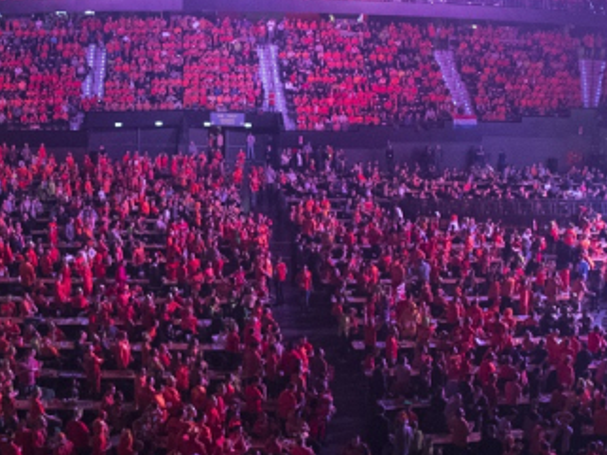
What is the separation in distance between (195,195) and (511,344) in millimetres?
10770

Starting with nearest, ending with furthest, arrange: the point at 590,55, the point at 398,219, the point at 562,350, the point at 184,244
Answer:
the point at 562,350
the point at 184,244
the point at 398,219
the point at 590,55

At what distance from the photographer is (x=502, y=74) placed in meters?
39.9

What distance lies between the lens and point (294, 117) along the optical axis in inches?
1413

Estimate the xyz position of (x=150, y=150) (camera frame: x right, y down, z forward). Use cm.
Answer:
(-544, -272, 3452)

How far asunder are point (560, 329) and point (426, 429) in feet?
14.2

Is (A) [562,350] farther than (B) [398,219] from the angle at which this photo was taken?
No

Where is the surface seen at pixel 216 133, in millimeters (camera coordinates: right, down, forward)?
(-3192, -3357, 35257)

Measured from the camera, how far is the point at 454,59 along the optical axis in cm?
4133

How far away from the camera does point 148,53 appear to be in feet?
125

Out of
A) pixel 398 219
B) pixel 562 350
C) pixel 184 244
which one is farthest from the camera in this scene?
pixel 398 219

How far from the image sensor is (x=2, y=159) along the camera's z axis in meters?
28.1

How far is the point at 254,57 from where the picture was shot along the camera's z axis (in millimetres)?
39074

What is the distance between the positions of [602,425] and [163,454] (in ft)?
19.2

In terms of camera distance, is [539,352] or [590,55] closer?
[539,352]

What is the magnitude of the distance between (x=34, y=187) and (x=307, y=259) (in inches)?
328

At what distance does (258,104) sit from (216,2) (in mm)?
7632

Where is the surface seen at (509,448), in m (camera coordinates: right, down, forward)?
(2.33, 2.60, 12.59)

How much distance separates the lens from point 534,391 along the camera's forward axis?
15.9 meters

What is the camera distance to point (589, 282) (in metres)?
21.7

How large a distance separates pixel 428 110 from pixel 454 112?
1.04 m

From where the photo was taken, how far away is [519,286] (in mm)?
19423

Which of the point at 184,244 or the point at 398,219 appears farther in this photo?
the point at 398,219
